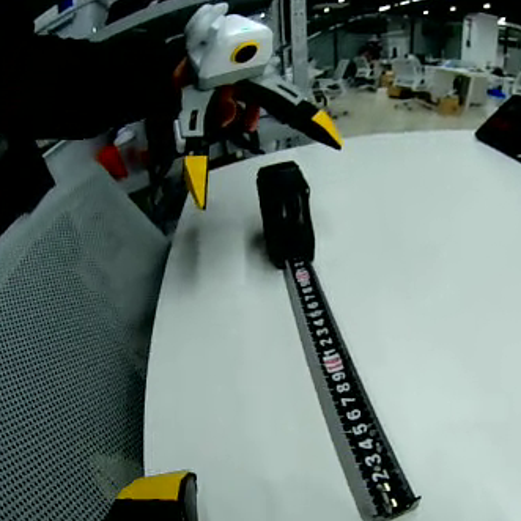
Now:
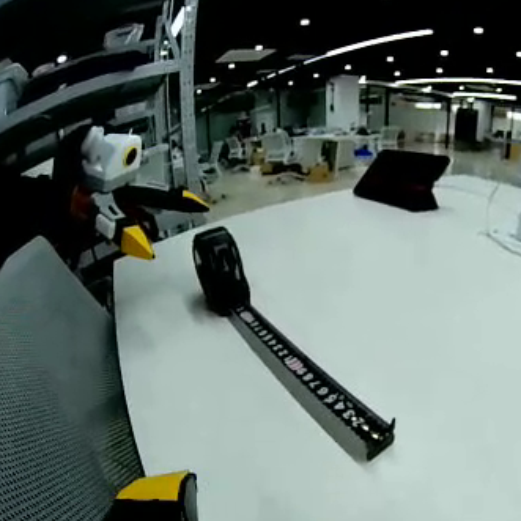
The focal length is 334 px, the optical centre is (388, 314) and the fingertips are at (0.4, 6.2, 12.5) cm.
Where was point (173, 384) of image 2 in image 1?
[200, 347]
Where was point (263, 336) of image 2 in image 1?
[311, 310]
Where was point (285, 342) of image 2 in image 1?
[333, 327]
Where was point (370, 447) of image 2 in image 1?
[384, 513]
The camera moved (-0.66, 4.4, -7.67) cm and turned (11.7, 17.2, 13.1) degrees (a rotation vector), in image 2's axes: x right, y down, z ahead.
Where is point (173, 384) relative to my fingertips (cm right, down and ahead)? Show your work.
Match in image 1: (200, 347)
Lens distortion: too large to triangulate
Depth ≈ 24.2 cm
Right of the camera ≈ -18.6 cm
Down from the camera ≈ 6.1 cm
Offset = (right, down, depth) − fingertips = (-18.6, 6.1, 24.2) − (0.4, 6.2, 12.5) = (-19.0, -0.1, 11.7) cm
Would closing now pinch that exact spot? no
